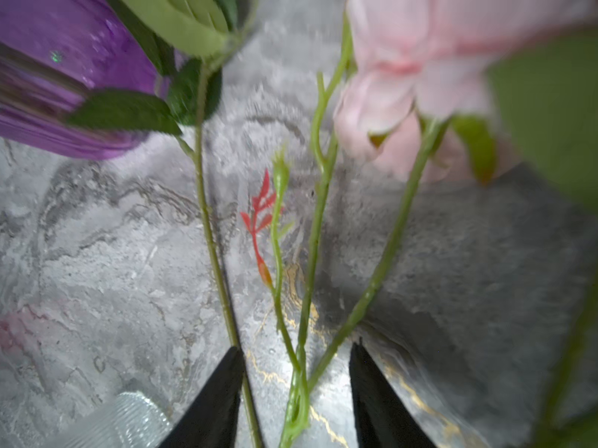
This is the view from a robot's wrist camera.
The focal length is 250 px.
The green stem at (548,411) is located nine centimetres from the end effector's fingertips.
